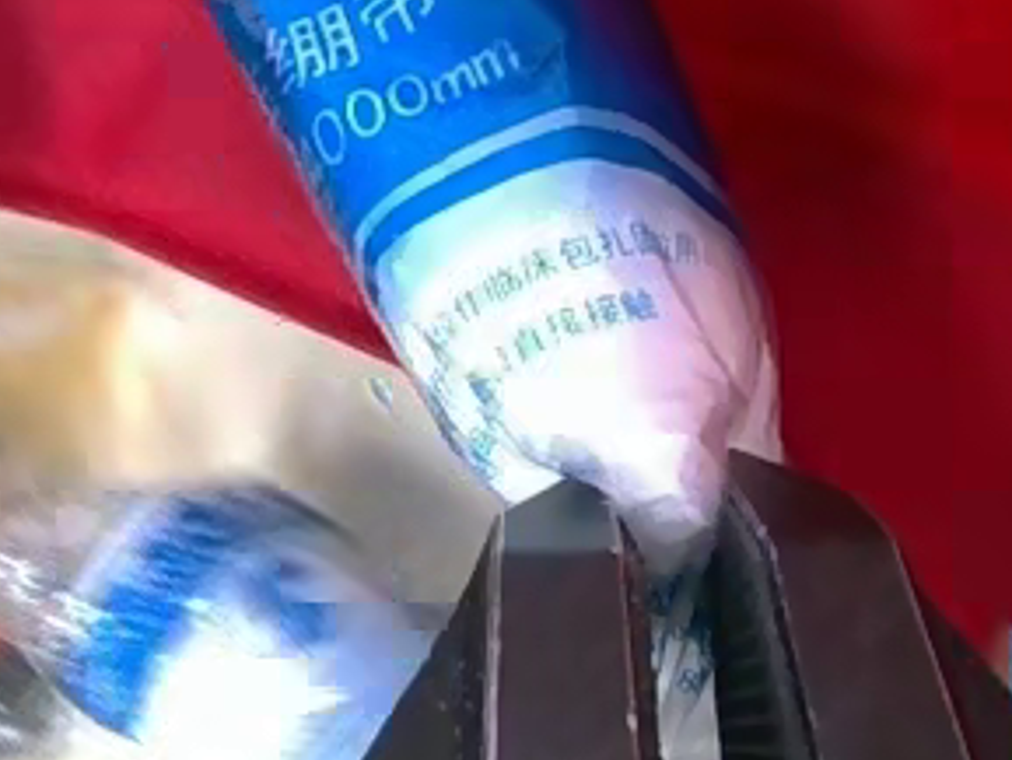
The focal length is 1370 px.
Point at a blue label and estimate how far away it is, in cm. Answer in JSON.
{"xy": [446, 33], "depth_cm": 10.7}
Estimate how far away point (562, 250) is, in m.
0.100
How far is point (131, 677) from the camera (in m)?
0.154
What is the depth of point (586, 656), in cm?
7.0
